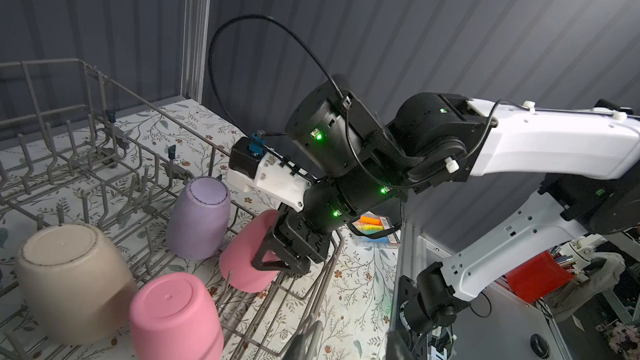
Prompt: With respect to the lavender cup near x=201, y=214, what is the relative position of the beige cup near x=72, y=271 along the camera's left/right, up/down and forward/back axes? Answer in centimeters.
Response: left by 5.0 cm, down by 4.2 cm, back by 10.1 cm

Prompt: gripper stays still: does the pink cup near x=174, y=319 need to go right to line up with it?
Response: yes

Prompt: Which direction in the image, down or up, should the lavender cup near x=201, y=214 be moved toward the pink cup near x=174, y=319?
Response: down

